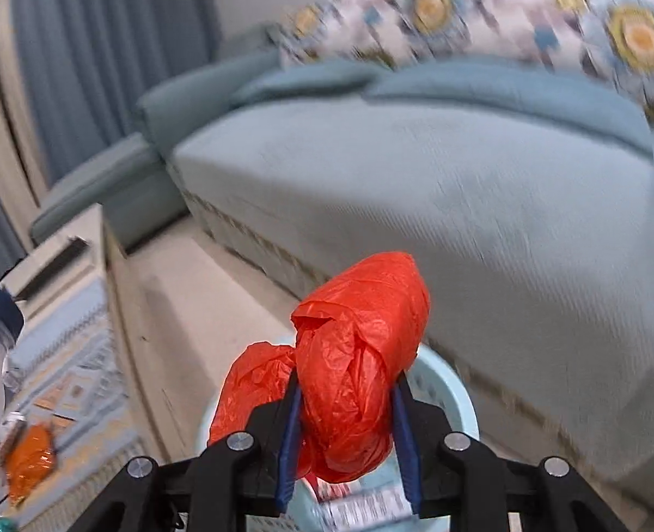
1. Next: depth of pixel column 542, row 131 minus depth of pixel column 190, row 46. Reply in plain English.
Looks like -59.8 inches.
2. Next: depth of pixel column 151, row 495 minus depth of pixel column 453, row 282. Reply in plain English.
Looks like -13.1 inches.
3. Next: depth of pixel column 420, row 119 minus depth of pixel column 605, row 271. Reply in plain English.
Looks like 13.7 inches.
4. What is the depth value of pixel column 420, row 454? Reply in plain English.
It's about 2.8 inches away.
